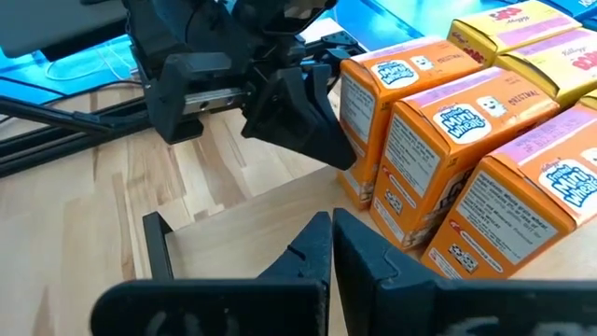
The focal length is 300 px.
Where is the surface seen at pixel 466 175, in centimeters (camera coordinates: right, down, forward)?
(8.6, 0.4, 16.0)

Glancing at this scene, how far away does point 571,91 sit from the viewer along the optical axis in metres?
0.159

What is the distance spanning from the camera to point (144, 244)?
41.0cm

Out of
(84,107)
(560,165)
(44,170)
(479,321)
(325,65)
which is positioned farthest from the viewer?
(84,107)

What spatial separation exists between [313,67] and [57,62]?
31.18 inches

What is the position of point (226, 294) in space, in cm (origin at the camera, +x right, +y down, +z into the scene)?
(-0.9, 1.5, 3.5)

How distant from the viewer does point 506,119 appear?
14.7 cm

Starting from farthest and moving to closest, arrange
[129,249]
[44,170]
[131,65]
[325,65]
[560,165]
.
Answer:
[131,65], [44,170], [129,249], [325,65], [560,165]

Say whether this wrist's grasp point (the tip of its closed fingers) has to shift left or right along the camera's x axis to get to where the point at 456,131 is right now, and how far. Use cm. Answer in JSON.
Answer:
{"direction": "right", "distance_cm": 6.2}

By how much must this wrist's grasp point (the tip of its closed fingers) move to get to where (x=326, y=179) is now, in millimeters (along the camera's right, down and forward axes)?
(9, -8, 172)

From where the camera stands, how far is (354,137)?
21.3cm

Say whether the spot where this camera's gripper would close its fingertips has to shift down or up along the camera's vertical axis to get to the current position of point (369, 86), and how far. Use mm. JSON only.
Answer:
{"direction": "up", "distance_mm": 66}

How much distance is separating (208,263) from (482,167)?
0.200 meters

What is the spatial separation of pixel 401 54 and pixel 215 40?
128mm

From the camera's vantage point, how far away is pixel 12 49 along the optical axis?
650mm

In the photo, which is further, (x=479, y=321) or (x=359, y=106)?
(x=359, y=106)

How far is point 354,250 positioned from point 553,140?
12.3 cm

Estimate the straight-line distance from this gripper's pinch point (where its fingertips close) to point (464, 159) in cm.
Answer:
7.8

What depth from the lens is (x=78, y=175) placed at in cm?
49.2

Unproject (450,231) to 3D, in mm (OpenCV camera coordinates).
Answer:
(87, 38, 180)

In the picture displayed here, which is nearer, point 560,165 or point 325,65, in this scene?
point 560,165

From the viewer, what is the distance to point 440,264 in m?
0.206

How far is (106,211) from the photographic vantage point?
1.462ft

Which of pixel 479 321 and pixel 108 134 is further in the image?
pixel 108 134

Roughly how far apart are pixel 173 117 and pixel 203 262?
0.124 m

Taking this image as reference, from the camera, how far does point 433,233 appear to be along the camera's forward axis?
0.218 metres

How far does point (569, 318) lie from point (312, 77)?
8.15 inches
